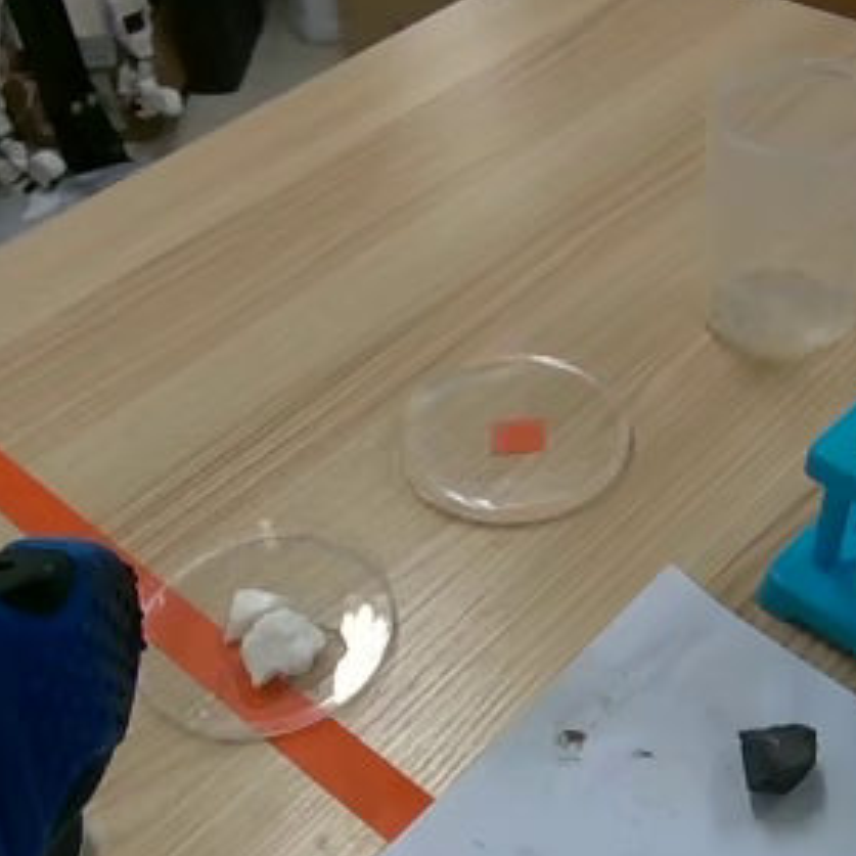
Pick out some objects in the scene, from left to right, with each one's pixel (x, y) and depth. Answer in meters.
clear petri dish: [194, 679]; 0.406 m
white chunk: [246, 605]; 0.412 m
white chunk: [283, 642]; 0.400 m
clear petri dish: [507, 440]; 0.476 m
dark rock: [777, 759]; 0.354 m

